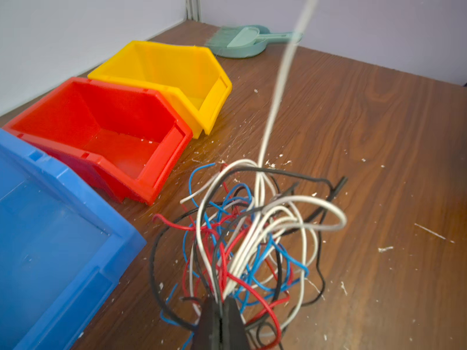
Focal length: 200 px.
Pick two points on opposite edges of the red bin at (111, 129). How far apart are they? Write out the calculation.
Physical size ≈ 18.9 cm
Edges: (52, 91), (171, 169)
Size in pixels = sqrt((171 - 52)^2 + (169 - 91)^2) = 142 px
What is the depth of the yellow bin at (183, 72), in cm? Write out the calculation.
Physical size ≈ 18.9 cm
Edges: (122, 48), (222, 105)
Size in pixels = sqrt((222 - 122)^2 + (105 - 48)^2) = 115 px
Distance from the camera = focal length * physical size / size in pixels = 200 * 18.9 / 115 = 32.9 cm
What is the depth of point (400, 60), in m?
0.42
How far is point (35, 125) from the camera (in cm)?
24.7
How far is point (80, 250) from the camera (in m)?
0.22
